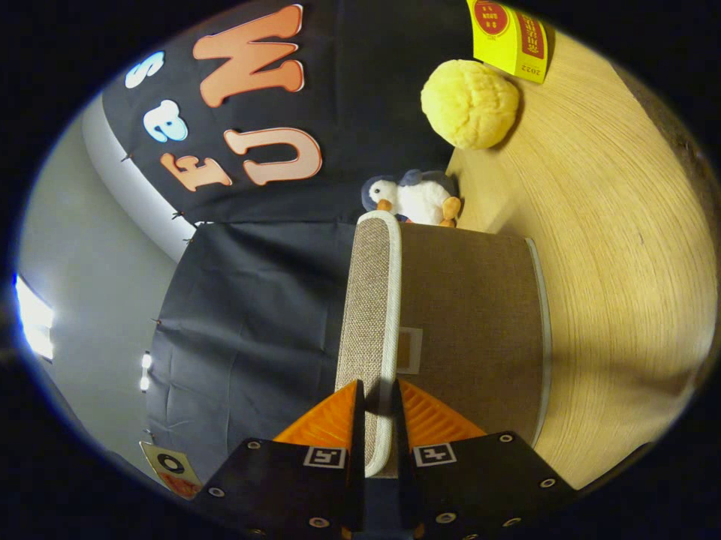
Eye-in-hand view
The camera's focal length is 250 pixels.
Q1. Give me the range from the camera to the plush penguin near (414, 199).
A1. 47.0 centimeters.

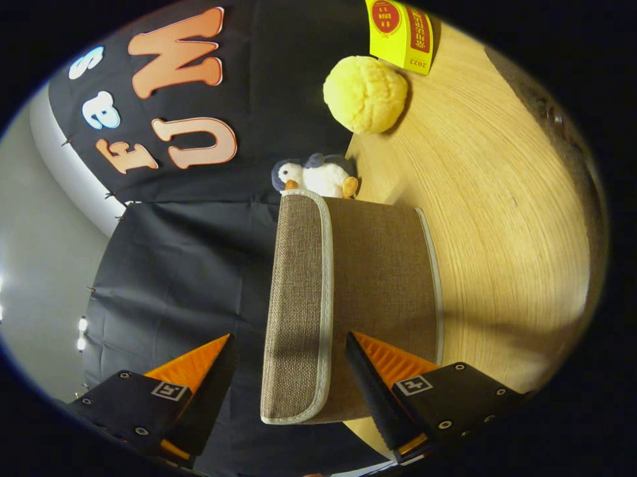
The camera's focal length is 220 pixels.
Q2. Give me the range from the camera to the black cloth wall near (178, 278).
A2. 87.4 centimeters.

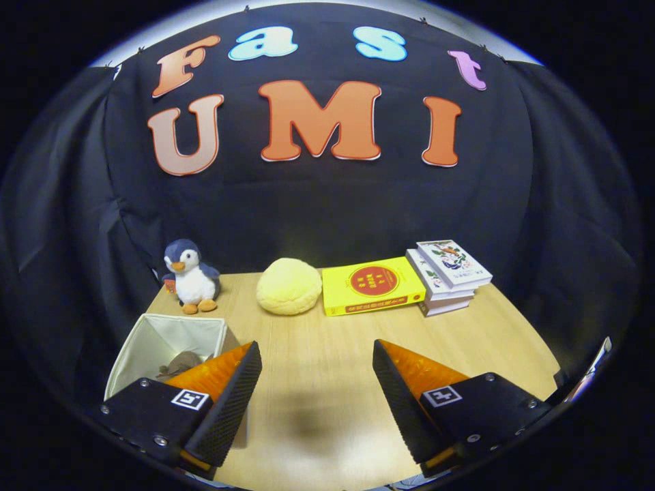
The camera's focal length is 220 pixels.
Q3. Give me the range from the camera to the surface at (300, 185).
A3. 68.0 centimeters.

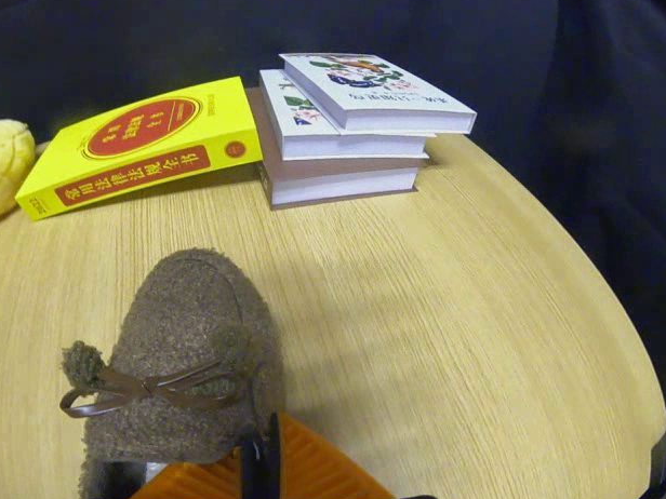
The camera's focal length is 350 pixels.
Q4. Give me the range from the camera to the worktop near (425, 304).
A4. 26.4 centimeters.

